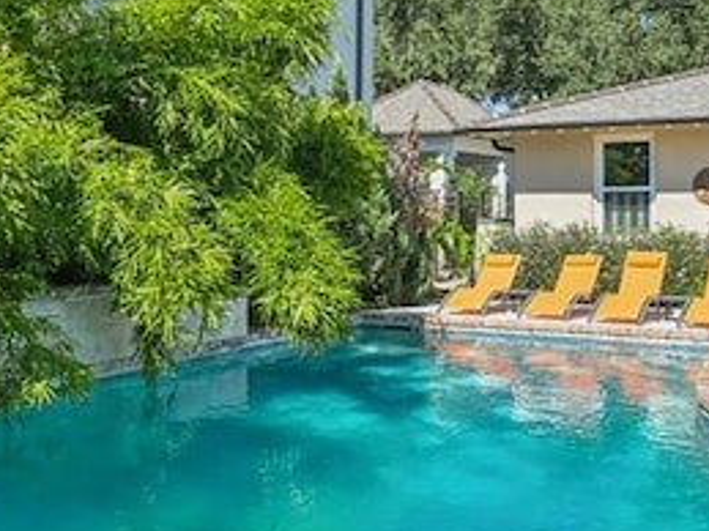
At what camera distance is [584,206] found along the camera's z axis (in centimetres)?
1965

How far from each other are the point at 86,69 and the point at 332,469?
494 cm

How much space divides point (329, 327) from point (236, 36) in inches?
134

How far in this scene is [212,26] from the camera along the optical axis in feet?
35.6

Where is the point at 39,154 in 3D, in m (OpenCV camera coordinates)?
(-2.83, -1.01, 9.01)

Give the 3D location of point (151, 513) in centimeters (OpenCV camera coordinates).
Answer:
(-166, 202, 841)

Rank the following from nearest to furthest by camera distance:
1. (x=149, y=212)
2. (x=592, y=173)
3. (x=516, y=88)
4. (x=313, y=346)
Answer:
(x=149, y=212) < (x=313, y=346) < (x=592, y=173) < (x=516, y=88)

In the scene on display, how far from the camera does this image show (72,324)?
12.4 m

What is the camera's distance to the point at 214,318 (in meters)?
10.2

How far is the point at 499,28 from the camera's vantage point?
39.0m

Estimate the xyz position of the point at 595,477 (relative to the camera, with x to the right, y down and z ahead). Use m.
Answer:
(2.20, 1.92, 9.08)

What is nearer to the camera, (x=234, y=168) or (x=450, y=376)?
(x=234, y=168)

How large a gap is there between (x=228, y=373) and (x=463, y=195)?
13.1 metres

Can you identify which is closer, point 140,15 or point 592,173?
point 140,15

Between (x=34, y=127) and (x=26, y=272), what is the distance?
4.99 feet

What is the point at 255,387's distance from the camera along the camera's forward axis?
13055 millimetres

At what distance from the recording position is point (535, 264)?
18.8 meters

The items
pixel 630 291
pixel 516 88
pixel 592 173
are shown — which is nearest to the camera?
pixel 630 291

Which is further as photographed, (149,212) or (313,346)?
(313,346)

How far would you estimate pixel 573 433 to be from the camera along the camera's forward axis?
10.5 metres

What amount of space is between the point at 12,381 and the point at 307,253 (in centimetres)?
328

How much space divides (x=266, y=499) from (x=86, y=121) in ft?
14.1

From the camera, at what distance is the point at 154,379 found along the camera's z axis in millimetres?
11869
